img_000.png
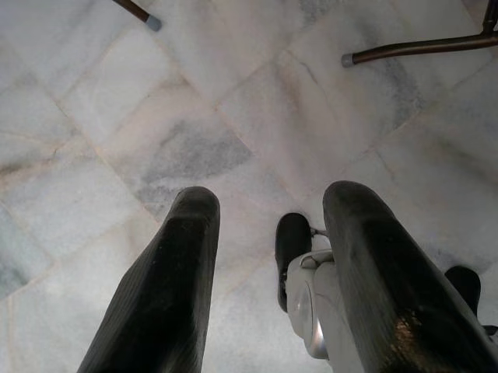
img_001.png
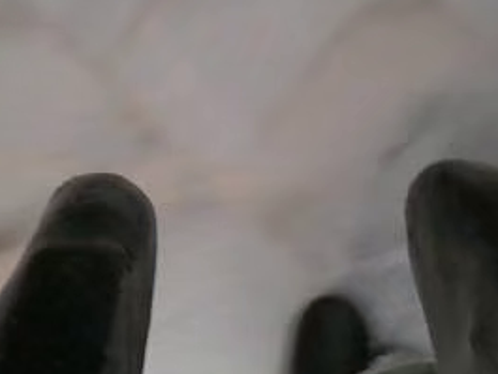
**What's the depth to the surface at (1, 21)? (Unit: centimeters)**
68.4

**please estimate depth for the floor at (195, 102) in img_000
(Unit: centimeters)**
67.6

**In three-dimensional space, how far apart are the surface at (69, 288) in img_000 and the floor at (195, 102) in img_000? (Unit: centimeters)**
48.6

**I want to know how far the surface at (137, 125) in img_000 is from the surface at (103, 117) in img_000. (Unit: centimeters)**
8.0

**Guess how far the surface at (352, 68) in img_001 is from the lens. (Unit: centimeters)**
64.8

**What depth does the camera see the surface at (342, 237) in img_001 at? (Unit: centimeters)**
64.1

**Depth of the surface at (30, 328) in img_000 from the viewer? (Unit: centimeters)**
67.9

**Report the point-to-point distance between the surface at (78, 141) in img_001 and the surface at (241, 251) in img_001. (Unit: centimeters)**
16.7

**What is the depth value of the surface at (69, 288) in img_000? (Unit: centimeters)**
67.7

